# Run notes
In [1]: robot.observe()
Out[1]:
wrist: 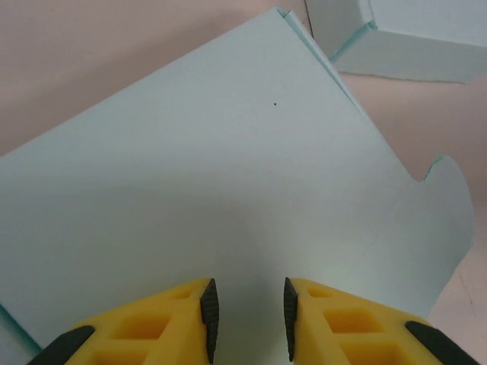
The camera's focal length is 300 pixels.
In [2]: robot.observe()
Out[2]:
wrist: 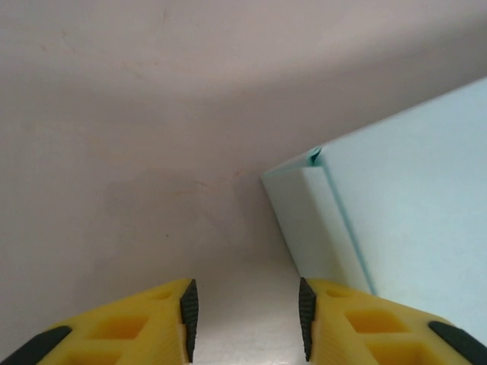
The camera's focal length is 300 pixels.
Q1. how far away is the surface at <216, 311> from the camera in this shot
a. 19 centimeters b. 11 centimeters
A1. b. 11 centimeters

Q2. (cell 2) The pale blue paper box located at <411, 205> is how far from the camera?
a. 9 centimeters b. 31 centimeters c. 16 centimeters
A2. a. 9 centimeters

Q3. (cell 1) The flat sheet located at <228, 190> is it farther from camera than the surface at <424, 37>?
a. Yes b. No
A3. b. No

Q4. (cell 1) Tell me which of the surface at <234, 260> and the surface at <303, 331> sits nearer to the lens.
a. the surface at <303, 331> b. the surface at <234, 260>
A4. a. the surface at <303, 331>

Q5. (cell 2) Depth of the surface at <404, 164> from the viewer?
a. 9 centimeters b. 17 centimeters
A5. a. 9 centimeters

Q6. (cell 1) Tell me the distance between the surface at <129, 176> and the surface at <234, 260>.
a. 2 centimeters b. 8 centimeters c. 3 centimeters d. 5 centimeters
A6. d. 5 centimeters

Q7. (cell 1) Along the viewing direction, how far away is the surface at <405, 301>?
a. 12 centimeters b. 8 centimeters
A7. a. 12 centimeters

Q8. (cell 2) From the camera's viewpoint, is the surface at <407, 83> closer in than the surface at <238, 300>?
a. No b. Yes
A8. a. No

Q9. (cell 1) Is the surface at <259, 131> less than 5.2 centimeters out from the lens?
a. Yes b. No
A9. b. No

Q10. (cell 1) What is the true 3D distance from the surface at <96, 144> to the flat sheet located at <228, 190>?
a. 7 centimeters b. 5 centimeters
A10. b. 5 centimeters

